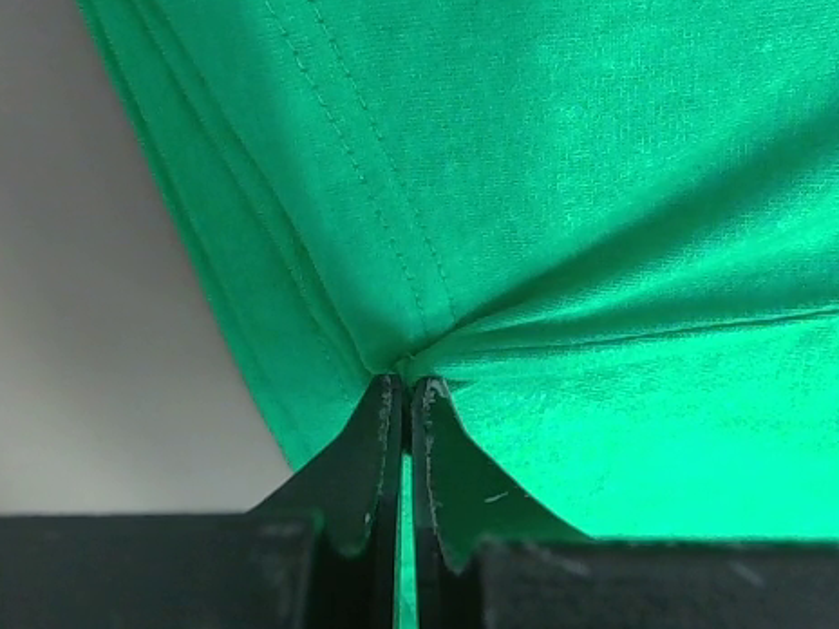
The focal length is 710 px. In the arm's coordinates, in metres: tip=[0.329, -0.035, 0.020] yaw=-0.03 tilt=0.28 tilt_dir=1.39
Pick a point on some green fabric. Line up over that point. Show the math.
Green fabric: pixel (601, 147)
Going straight down, the gripper lands at: (407, 374)
Offset right in the image: about 0.035 m
Offset up in the image: about 0.052 m
Image right, in the arm's axes = (cos(yaw), sin(yaw)) = (cos(-0.03), sin(-0.03)) = (1.000, -0.030)
Image up, in the arm's axes = (-sin(yaw), cos(yaw)) = (0.030, 1.000)
Move = offset right * image right + offset up * image up = 0.035 * (1.000, -0.030) + 0.052 * (0.030, 1.000) = (0.037, 0.051) m
New position = tip + move = (0.329, -0.035) + (0.037, 0.051) = (0.366, 0.016) m
Distance to move = sqrt(0.037^2 + 0.051^2) = 0.063 m
Lined up to begin with (within 0.02 m)? 0.063 >= 0.02, so no
